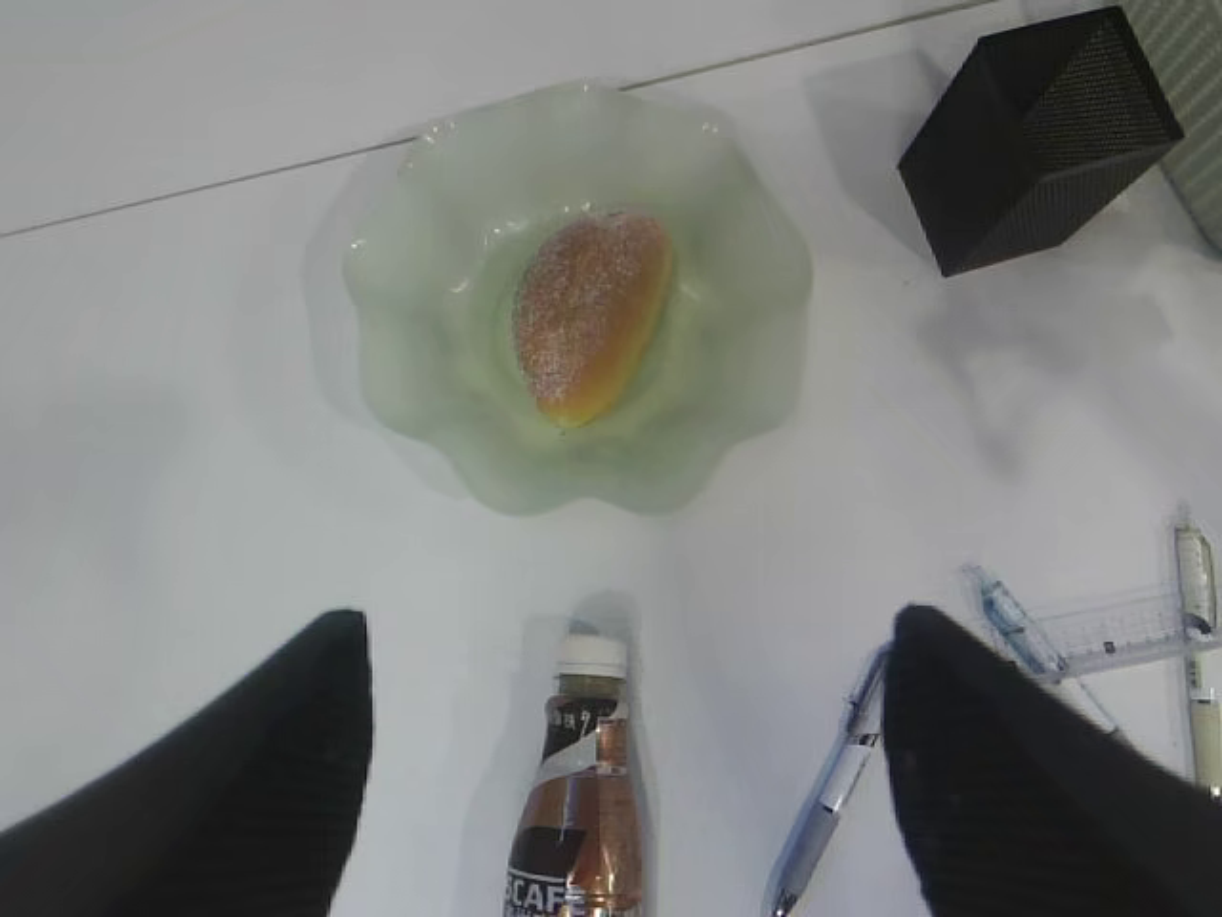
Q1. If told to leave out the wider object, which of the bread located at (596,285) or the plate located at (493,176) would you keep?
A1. the bread

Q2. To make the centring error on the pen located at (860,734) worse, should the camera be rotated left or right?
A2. left

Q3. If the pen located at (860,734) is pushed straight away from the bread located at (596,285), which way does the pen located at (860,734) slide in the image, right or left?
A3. right

